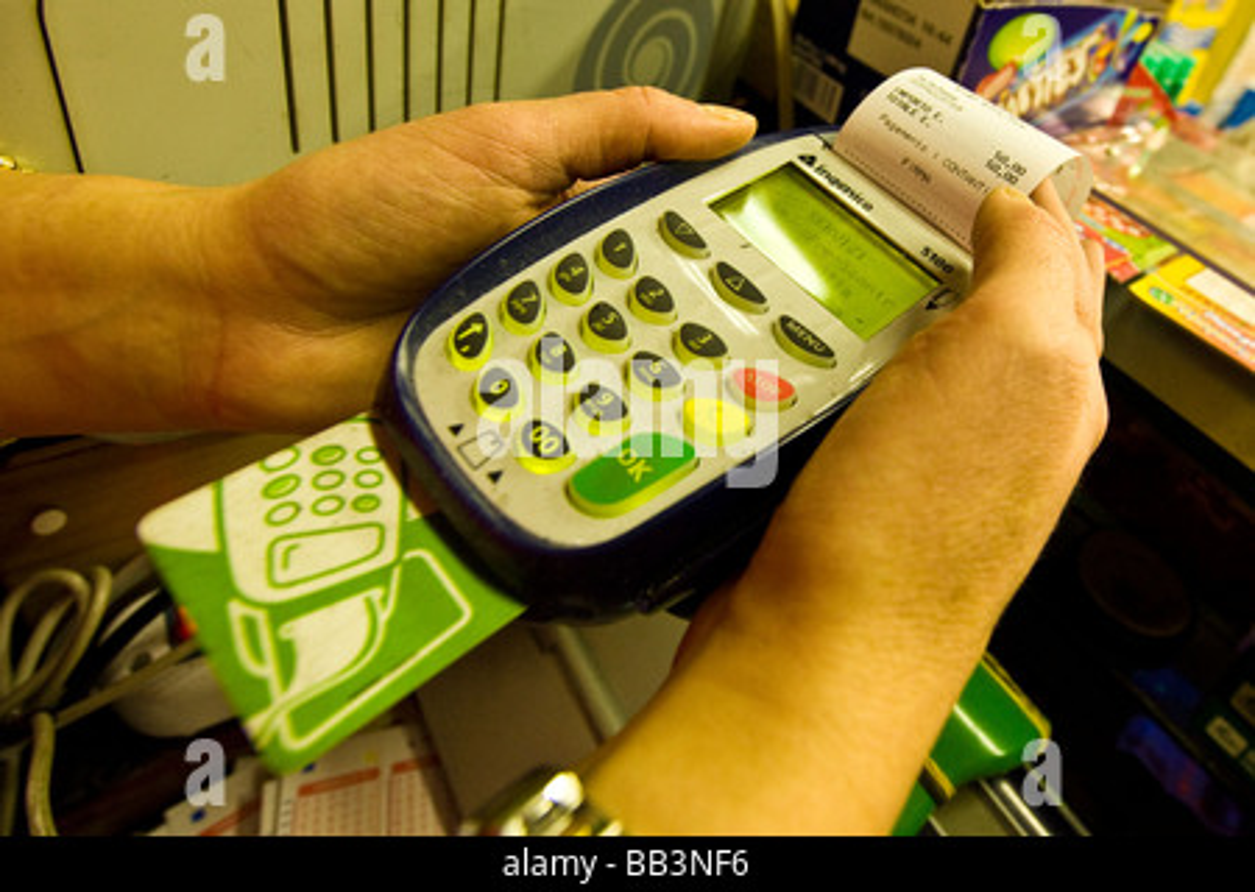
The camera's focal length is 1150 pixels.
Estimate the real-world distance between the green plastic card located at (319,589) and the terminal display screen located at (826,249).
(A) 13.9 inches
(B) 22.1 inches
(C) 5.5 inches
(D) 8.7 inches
C
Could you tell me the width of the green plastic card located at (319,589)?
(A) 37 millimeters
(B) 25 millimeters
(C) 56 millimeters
C
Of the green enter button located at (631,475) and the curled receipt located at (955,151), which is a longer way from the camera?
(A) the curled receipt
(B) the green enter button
A
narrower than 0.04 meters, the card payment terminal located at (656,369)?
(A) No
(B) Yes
A
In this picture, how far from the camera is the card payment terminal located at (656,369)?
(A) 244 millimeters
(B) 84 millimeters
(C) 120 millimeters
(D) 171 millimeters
A
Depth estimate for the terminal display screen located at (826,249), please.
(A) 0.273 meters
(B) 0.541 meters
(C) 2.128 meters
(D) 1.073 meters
A
